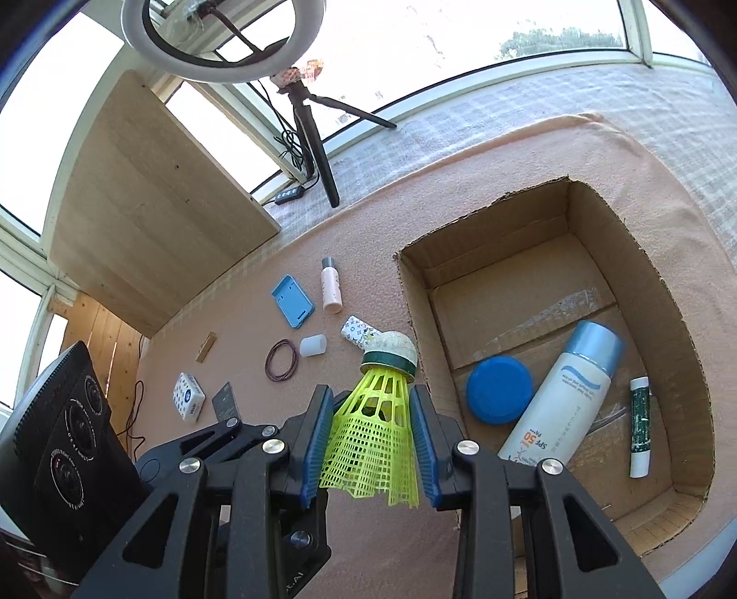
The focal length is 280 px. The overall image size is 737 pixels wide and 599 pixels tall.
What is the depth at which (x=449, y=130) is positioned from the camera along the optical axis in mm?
338

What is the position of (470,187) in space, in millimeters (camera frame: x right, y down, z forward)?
(111, -145, 277)

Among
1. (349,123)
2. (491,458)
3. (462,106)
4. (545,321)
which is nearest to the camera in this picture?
(491,458)

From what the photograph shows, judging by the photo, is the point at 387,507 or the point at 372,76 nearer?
the point at 387,507

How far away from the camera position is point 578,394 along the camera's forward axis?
13.7cm

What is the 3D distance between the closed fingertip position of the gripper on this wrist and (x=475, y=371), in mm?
98

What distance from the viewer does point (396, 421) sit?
0.112 m

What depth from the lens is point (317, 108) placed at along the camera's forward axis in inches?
15.37

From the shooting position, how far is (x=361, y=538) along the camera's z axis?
0.194 m

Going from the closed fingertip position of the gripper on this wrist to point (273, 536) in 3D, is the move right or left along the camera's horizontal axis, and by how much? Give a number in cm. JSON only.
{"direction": "left", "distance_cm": 2.4}

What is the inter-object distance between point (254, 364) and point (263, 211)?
239 millimetres

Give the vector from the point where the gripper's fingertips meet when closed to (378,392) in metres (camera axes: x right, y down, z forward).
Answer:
(0.002, -0.006, -0.013)

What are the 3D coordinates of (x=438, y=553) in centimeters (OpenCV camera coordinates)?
(5.3, 18.1, 16.2)

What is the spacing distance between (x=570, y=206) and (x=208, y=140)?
21.23 inches

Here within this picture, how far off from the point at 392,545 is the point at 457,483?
0.588 ft

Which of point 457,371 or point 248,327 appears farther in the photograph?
point 248,327

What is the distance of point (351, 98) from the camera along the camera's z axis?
393 millimetres

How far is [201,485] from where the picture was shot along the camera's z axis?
0.193ft

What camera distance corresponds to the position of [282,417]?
28.5cm

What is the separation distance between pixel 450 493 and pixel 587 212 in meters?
0.217

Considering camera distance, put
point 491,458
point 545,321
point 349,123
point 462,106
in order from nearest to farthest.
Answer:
point 491,458
point 545,321
point 462,106
point 349,123

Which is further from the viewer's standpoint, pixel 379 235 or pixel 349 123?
pixel 349 123

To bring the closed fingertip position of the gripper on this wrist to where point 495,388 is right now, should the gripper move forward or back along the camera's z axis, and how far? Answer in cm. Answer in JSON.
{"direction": "forward", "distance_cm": 5.1}

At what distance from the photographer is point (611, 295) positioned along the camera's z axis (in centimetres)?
16.3

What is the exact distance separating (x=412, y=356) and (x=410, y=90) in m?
0.501

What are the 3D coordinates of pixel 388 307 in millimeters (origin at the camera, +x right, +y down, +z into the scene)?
(17, -12, 273)

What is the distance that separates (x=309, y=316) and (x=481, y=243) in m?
0.201
